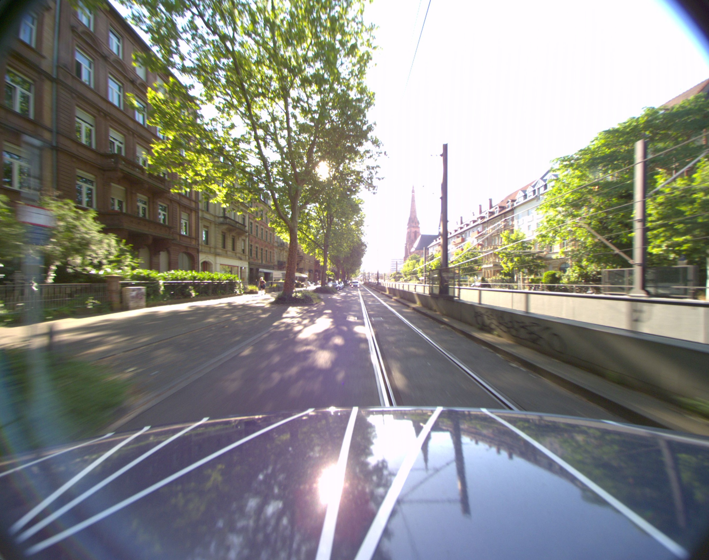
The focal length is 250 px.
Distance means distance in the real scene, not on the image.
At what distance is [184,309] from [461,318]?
12881mm

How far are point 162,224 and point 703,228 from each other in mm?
34991

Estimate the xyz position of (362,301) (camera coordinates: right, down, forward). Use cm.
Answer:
(50, 154, 2011)

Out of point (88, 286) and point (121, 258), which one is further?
point (121, 258)

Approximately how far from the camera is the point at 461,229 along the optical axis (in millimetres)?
73774

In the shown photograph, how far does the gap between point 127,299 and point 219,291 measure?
320 inches

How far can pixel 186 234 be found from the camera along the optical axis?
24160mm

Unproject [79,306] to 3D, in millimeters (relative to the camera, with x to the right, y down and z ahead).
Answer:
(-11539, 986, 10386)

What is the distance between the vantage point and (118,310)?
10531 millimetres

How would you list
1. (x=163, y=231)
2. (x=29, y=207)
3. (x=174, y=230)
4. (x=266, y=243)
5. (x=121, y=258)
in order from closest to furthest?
(x=29, y=207), (x=121, y=258), (x=163, y=231), (x=174, y=230), (x=266, y=243)

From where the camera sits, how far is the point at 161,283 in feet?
43.9

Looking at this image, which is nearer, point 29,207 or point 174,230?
point 29,207

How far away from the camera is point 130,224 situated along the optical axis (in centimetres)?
1640

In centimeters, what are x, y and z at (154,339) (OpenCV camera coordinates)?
(-533, 151, 660)

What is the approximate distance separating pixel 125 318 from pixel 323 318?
7.64 m

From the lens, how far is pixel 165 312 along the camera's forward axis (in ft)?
37.9

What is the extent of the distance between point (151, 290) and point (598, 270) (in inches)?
1448

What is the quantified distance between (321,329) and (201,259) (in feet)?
76.6

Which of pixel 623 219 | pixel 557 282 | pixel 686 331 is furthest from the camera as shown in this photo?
pixel 557 282

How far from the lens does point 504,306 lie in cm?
1914

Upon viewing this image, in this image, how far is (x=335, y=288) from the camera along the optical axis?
3378 cm

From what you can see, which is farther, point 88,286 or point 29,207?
point 88,286

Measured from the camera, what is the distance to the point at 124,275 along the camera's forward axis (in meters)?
11.4
